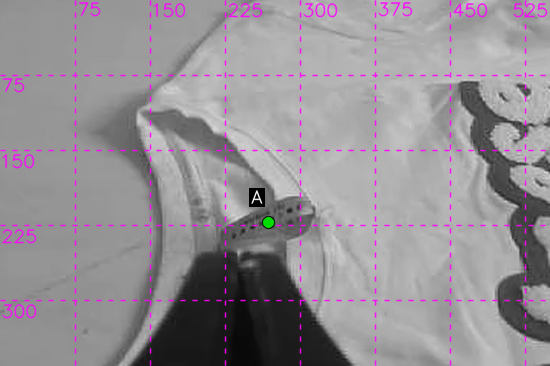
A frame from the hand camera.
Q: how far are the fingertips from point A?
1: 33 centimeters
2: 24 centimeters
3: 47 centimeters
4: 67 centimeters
2
